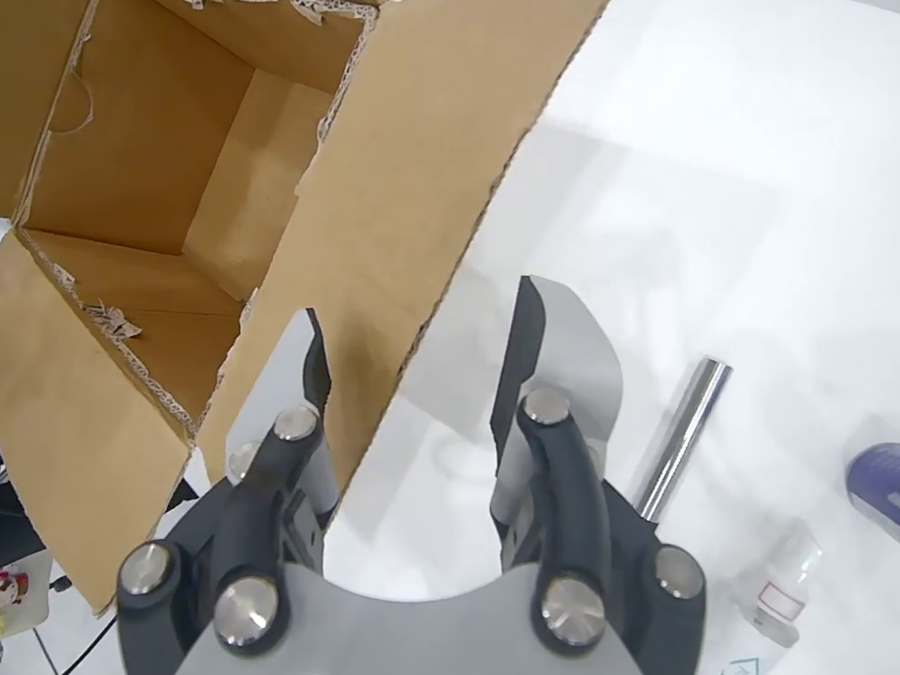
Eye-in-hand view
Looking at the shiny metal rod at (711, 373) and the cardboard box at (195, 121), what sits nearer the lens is the shiny metal rod.
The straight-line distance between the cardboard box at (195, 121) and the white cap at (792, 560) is 580 millimetres.
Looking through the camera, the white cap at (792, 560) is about 216 millimetres away.
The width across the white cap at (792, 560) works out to 22 millimetres.
